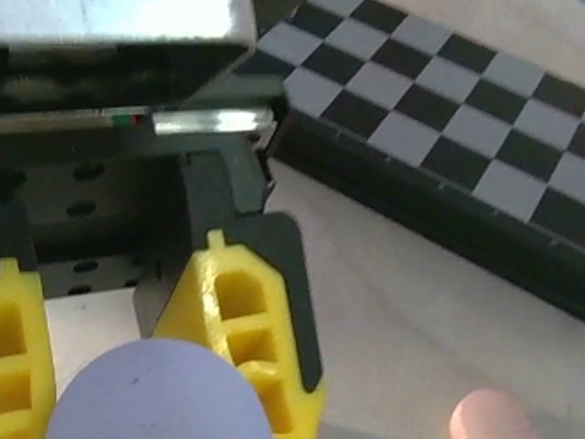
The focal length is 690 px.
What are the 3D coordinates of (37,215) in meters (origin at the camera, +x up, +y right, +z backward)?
(0.001, -0.057, -0.151)

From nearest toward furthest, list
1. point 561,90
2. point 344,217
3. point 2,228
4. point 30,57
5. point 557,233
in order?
point 30,57
point 2,228
point 557,233
point 344,217
point 561,90

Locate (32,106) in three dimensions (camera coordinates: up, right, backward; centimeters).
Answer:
(1.8, -4.2, -11.0)

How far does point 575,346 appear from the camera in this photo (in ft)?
1.523

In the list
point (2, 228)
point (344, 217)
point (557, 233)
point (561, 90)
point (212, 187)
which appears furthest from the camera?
point (561, 90)

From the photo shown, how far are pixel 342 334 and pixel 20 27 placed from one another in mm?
384

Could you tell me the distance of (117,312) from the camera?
427 millimetres

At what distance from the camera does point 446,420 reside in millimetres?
417

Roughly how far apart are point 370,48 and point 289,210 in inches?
6.16

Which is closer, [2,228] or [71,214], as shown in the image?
[2,228]

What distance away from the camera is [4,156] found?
130mm

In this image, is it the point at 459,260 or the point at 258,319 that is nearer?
the point at 258,319

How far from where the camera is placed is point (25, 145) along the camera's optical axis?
13.3 centimetres

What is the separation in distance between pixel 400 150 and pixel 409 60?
0.333 ft

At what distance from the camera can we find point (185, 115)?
0.153 meters

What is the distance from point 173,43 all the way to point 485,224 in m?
0.406

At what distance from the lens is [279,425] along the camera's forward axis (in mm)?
145

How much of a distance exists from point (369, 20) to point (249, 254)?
47.7 cm

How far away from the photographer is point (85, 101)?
11.1cm

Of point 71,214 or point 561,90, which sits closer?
point 71,214

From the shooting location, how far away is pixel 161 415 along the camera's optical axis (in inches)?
4.55

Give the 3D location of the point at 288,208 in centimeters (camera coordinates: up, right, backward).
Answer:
(0.7, -0.4, -50.1)

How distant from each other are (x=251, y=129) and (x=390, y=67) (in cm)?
40.8
